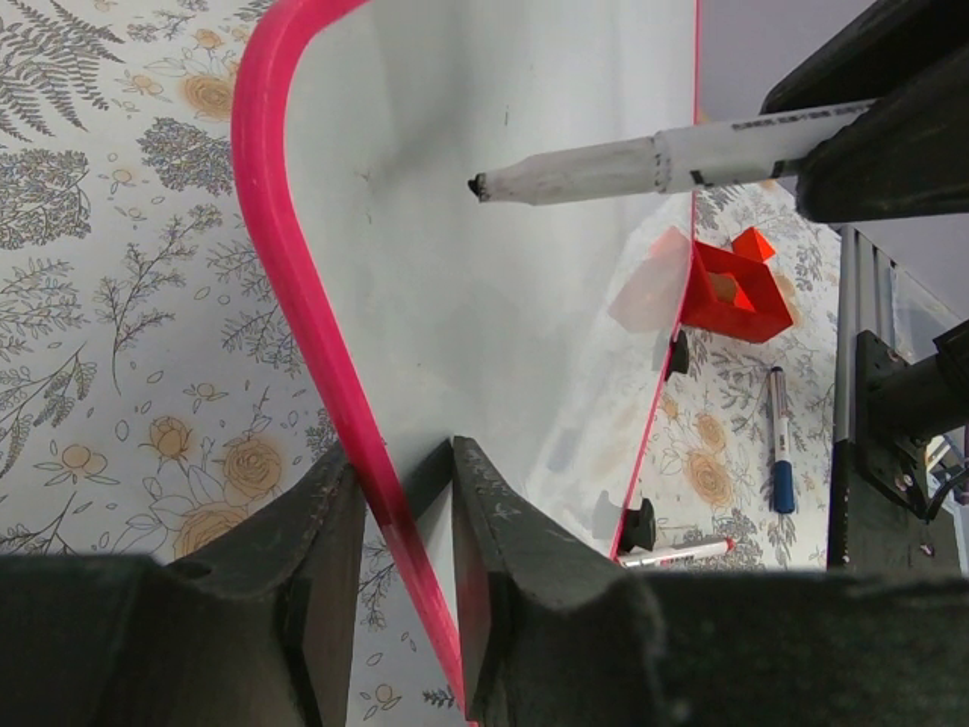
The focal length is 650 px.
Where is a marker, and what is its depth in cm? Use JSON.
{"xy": [730, 152], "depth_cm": 9.9}
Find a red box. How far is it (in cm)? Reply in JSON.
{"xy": [753, 324], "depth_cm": 53.3}
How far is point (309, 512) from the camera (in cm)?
9.6
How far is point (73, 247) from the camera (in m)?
0.317
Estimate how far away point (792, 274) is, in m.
0.655
